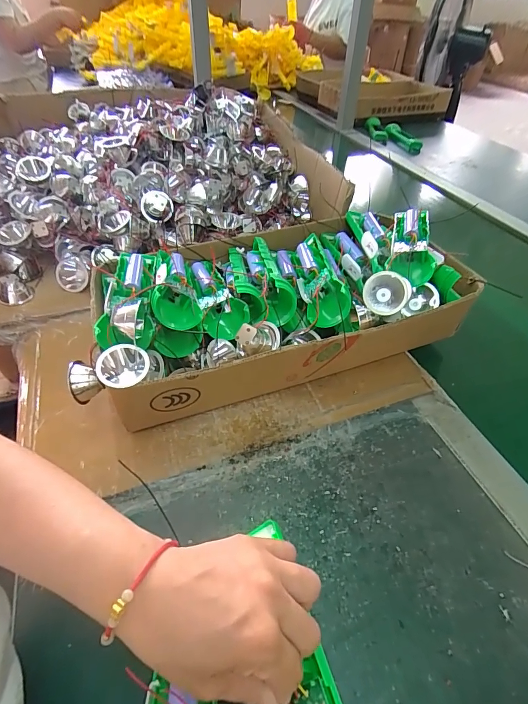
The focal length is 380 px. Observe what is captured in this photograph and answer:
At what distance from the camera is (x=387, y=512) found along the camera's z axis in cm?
32.7

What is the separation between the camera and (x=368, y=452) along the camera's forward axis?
0.368m

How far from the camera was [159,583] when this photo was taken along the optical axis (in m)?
0.206

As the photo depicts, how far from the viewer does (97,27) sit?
3.129 ft

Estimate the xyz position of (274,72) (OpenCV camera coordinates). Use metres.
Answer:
(0.030, -0.779, 1.049)

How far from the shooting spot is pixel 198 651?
0.189 metres

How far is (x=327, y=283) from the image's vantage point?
0.408 m

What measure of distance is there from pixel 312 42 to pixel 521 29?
4.613 feet

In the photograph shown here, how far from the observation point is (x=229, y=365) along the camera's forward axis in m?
0.344

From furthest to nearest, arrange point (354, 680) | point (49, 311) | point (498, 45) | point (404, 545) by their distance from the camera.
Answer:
point (498, 45), point (49, 311), point (404, 545), point (354, 680)

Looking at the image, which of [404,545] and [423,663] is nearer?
[423,663]

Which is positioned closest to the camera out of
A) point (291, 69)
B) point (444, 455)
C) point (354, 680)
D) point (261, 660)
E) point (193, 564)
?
point (261, 660)

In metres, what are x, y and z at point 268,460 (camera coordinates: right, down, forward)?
(0.004, 0.104, 0.364)

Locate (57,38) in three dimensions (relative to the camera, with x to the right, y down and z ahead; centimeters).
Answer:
(-51.9, -79.0, 94.9)

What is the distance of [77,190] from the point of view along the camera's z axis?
493mm

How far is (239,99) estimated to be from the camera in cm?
59.2

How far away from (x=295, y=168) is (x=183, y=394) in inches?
16.60

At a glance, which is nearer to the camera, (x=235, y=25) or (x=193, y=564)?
(x=193, y=564)

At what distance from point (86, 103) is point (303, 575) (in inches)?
29.00

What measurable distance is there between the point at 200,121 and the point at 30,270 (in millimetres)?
325

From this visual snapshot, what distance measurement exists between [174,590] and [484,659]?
22.0 centimetres

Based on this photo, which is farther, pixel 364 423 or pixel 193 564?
pixel 364 423

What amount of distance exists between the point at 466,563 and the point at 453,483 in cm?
6.6
